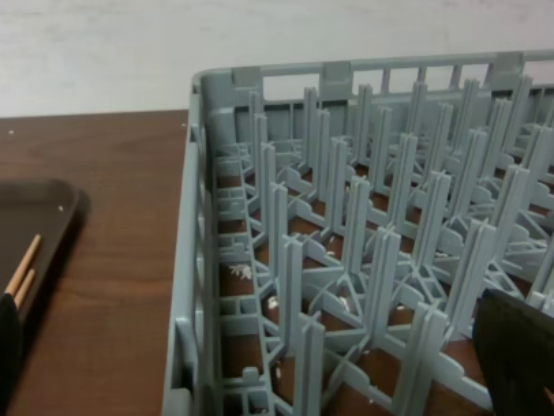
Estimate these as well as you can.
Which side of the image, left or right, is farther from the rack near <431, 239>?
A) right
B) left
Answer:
B) left
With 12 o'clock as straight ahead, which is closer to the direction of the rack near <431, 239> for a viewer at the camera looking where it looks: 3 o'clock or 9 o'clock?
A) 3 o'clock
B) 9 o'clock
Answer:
A) 3 o'clock
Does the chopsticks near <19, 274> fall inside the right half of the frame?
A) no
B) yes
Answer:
A) no
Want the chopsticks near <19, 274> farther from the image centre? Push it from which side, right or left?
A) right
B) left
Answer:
A) right
